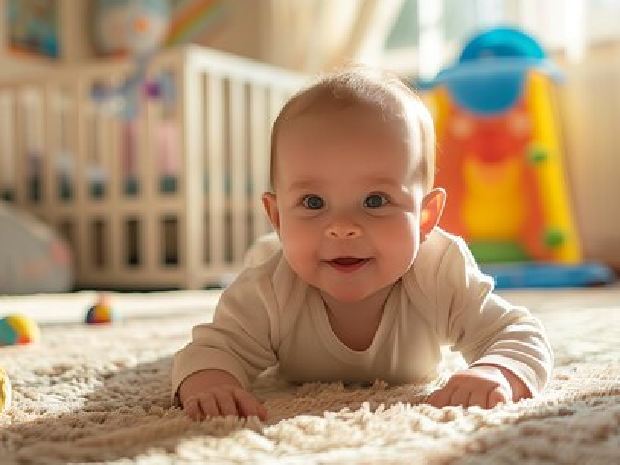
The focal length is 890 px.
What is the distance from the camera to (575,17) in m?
2.66

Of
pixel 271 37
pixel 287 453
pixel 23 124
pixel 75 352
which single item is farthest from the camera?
pixel 271 37

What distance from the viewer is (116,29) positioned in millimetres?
3464

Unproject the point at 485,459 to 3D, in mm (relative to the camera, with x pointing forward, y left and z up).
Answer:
(510, -99, -128)

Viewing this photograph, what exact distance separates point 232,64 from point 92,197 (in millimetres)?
582

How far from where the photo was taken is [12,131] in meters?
2.91

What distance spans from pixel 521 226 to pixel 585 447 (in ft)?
6.14

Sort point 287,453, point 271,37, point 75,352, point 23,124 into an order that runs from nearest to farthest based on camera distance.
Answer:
point 287,453 < point 75,352 < point 23,124 < point 271,37

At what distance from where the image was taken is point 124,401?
2.42 feet

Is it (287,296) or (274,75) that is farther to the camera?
(274,75)

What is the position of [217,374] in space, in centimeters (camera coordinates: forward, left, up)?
(74, 8, -12)

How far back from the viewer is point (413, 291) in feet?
2.66

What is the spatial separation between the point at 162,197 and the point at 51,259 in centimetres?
35

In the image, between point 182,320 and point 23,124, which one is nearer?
point 182,320

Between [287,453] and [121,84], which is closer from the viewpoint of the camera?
[287,453]

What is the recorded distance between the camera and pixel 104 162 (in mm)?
2612

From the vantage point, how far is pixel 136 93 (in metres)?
2.48

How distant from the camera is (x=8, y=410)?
2.25 feet

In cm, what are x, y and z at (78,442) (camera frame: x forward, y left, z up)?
(56, 15, -14)

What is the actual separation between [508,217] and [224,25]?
1635 millimetres

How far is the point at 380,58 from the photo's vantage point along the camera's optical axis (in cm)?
308

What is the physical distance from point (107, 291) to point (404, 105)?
76.6 inches

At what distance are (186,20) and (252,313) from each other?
2.99 m
